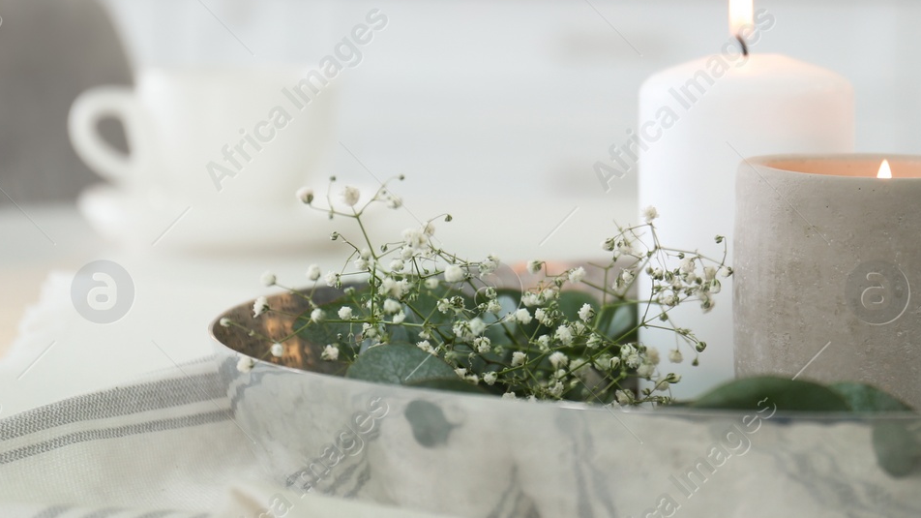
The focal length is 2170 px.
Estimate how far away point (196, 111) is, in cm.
106.4
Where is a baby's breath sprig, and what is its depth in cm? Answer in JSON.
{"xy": [500, 316], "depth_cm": 66.5}
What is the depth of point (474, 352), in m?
0.636
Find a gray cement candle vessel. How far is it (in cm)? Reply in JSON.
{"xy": [877, 275], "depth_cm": 59.9}
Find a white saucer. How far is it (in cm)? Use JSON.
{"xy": [198, 223], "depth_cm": 102.6}
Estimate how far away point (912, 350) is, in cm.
60.1
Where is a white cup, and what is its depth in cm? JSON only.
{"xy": [211, 135], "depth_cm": 106.9}
